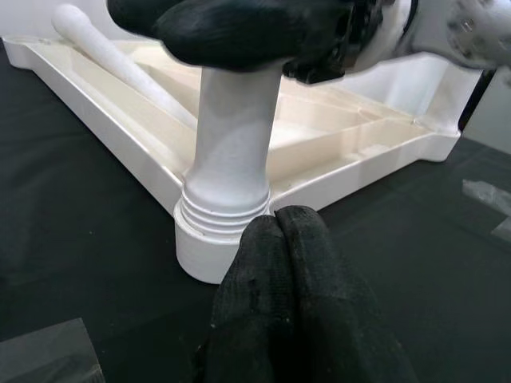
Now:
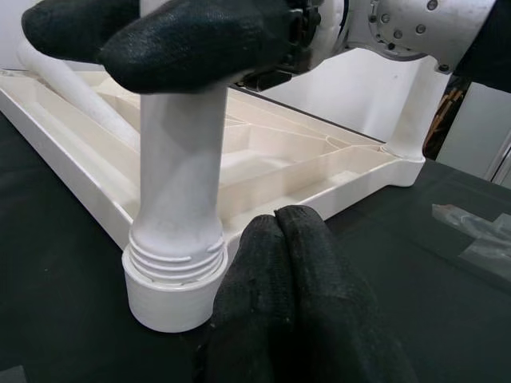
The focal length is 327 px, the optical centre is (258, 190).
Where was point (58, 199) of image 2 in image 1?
[101, 164]
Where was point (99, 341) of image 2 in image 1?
[150, 294]
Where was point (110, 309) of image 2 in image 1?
[158, 267]
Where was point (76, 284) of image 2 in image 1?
[125, 243]
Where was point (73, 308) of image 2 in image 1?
[125, 264]
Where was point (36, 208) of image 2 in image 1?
[81, 172]
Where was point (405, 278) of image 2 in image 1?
[434, 251]
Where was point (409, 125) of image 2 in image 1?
[446, 98]
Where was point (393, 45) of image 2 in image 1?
moved
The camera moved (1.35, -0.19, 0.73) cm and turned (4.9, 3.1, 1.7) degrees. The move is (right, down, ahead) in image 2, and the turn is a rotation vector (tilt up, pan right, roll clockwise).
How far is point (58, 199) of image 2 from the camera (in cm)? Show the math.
Same point in image 1: (101, 164)
Lens distortion: small
Corrected for the turn = (101, 164) rotated by (-4.9, -3.1, -1.7) degrees = (79, 197)
Parallax in x = 79 - 58 = 21 px
Pixels from centre = 79 - 258 = -179 px
Depth = (focal length · move right - pixels from centre · move ahead) / parallax = (327 · 1.35 - (-179) · 0.73) / 21 = (441.45 - (-130.67)) / 21 = 572.12 / 21 = 27.2 cm
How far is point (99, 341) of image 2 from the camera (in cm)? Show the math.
Same point in image 1: (150, 294)
Lens distortion: small
Corrected for the turn = (150, 294) rotated by (-4.9, -3.1, -1.7) degrees = (130, 332)
Parallax in x = 130 - 99 = 31 px
Pixels from centre = 130 - 258 = -128 px
Depth = (focal length · move right - pixels from centre · move ahead) / parallax = (327 · 1.35 - (-128) · 0.73) / 31 = (441.45 - (-93.44)) / 31 = 534.89 / 31 = 17.3 cm
